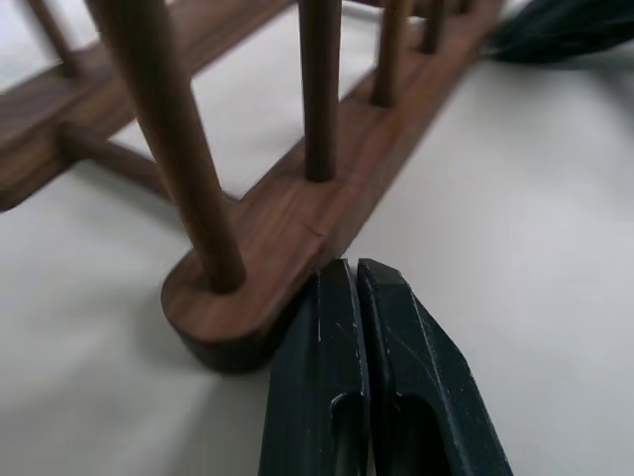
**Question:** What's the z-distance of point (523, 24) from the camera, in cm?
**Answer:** I'd say 16.8 cm.

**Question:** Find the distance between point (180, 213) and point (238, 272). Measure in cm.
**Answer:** ~1.8 cm

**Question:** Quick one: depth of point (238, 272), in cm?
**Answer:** The camera is 7.9 cm from point (238, 272).

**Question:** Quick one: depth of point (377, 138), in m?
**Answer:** It's about 0.114 m away.

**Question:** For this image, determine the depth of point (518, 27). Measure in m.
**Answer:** That's 0.170 m.

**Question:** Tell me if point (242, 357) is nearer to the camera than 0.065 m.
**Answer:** no

